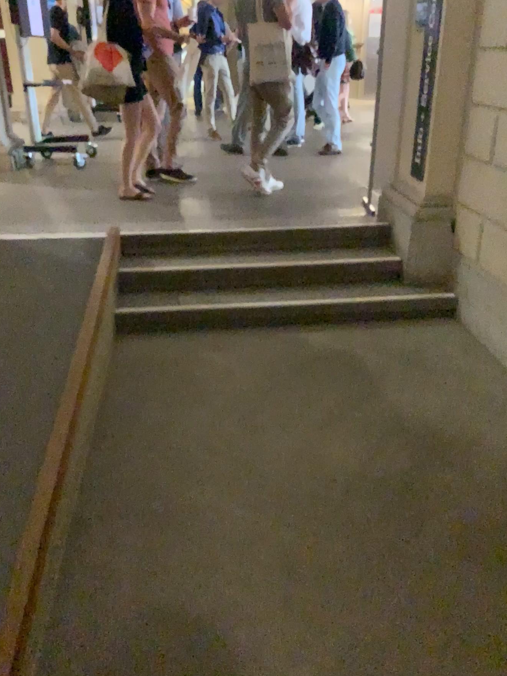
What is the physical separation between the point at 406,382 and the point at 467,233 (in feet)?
3.62

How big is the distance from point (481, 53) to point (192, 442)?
2.53 meters

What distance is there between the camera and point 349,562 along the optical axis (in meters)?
1.97

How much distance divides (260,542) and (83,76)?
3.65 meters

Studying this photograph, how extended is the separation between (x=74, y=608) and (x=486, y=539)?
4.39 feet

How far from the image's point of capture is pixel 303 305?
11.9 feet

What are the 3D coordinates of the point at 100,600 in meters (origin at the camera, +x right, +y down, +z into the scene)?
(-0.46, 0.79, 1.84)

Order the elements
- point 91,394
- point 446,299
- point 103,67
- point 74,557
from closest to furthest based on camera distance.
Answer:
point 74,557 < point 91,394 < point 446,299 < point 103,67

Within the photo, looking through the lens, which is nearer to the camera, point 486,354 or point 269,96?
point 486,354

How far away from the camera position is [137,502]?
2.24 meters

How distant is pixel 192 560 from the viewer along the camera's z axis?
1.99m

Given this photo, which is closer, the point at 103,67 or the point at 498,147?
the point at 498,147

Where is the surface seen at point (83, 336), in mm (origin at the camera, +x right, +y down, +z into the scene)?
(-770, -5, 2787)

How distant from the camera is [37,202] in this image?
470 cm

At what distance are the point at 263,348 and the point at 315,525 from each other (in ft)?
4.60

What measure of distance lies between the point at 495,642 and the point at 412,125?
3.24m

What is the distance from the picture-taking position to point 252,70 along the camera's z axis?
182 inches

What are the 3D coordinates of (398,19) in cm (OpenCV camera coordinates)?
(91, -200, 386)

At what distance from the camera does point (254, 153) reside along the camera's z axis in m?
4.94

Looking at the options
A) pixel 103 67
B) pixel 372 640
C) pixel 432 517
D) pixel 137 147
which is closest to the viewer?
pixel 372 640

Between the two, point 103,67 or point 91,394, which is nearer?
point 91,394

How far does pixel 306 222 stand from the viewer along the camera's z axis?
14.0 ft

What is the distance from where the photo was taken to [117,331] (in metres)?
3.49
